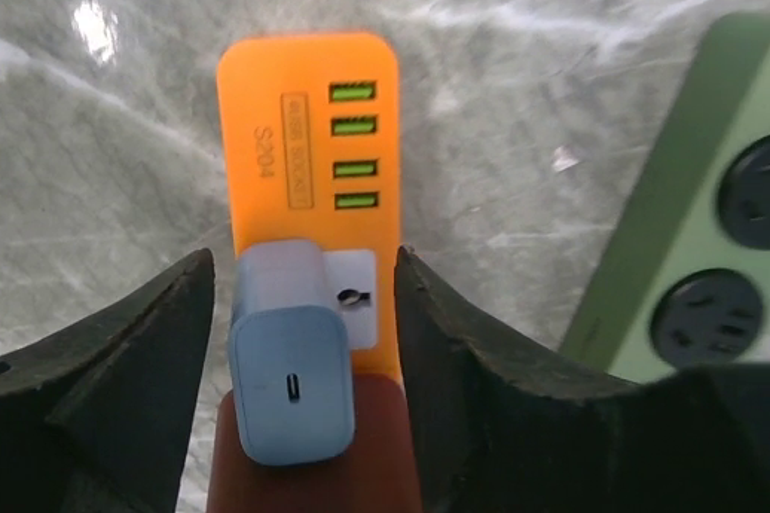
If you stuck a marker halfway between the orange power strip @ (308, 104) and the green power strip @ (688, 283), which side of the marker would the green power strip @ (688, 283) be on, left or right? Right
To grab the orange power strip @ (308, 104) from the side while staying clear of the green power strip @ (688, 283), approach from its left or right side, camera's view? Left
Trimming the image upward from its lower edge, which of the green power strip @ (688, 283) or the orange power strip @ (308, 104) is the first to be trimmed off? The green power strip
